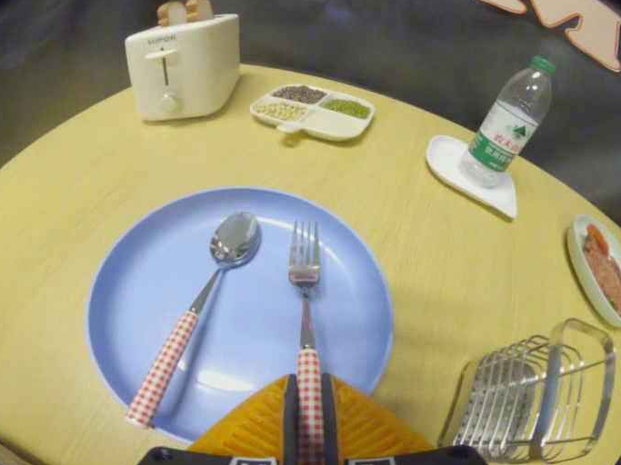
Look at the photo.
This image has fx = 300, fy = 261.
- How far away does the blue plate at (154, 287) sit from the point where this was shot, in centimeters?
- 19.9cm
- Is it the point at (498, 99) or the fork that's closer to the camera?
- the fork
